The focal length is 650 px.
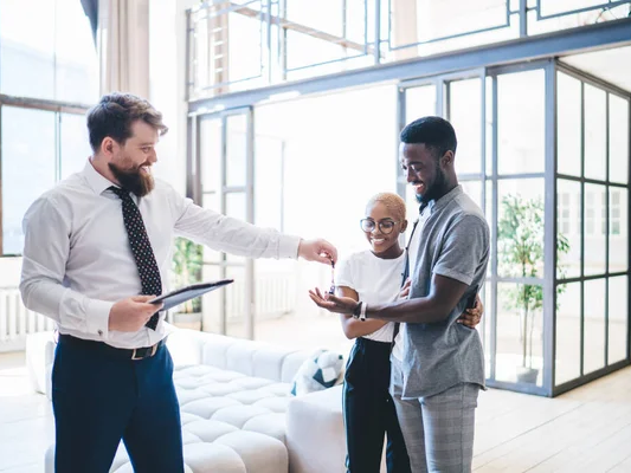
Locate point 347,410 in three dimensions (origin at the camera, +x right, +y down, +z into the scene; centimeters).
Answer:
(10, 56, 210)

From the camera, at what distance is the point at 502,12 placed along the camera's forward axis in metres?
6.17

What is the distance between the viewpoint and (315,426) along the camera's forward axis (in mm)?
2742

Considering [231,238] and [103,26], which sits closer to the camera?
[231,238]

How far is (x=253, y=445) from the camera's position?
8.92 ft

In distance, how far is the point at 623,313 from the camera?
5900 millimetres

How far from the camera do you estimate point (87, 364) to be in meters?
1.63

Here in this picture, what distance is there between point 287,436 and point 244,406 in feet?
1.40

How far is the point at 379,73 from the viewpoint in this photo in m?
5.48

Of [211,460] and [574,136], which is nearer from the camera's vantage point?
[211,460]

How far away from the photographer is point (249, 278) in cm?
652

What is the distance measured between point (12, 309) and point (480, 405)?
15.2ft

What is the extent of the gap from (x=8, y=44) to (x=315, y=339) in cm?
458

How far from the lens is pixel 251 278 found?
21.4 ft

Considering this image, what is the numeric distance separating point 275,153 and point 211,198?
2.80 meters

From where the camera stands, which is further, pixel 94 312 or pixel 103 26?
pixel 103 26

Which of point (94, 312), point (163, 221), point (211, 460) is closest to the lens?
point (94, 312)

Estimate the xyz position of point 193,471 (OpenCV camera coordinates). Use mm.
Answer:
(-454, 874, 2412)

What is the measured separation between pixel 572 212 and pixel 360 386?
12.3ft

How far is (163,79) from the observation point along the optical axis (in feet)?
23.6

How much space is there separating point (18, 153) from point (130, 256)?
19.2ft

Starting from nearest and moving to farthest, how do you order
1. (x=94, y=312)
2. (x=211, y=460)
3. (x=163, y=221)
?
(x=94, y=312) < (x=163, y=221) < (x=211, y=460)

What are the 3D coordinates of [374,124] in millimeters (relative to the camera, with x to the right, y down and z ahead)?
(877, -1658, 9621)
